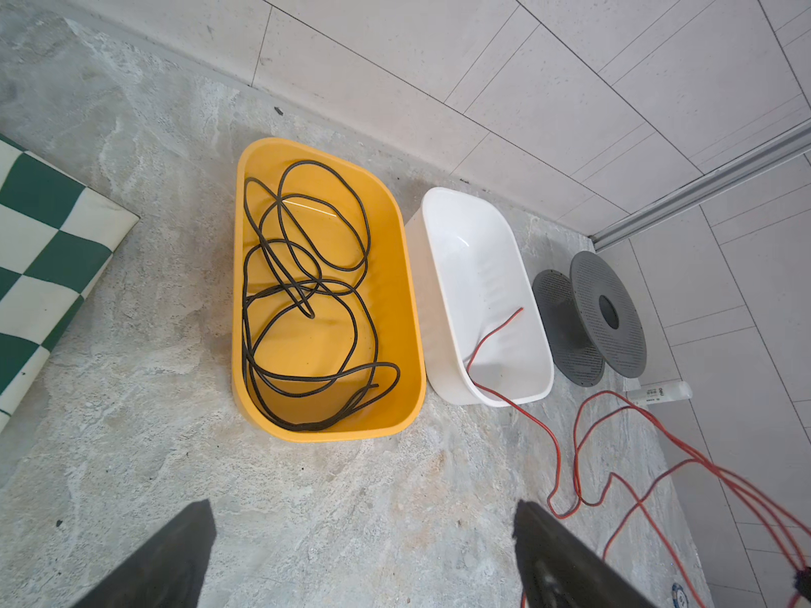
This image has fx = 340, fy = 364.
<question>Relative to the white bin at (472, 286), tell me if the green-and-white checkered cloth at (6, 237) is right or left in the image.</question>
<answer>left</answer>
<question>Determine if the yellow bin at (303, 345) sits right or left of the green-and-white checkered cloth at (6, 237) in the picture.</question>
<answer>right</answer>
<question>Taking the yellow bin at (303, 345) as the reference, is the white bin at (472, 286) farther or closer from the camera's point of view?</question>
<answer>farther</answer>
